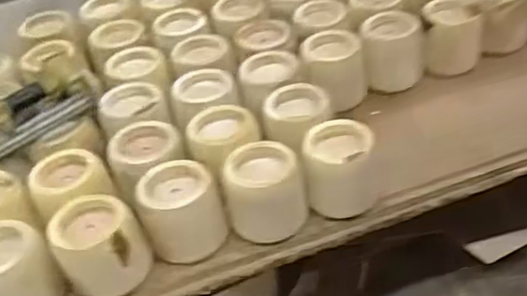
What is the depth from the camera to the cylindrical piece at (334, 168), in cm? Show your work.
Opposite edges: (339, 118), (339, 219)
True size across the line of sight ~ 17.9 cm
Size in pixels = 219 - 118 = 101 px
Focal length ~ 600 px
Distance = focal length * true size / size in pixels = 600 * 17.9 / 101 = 106.3 cm
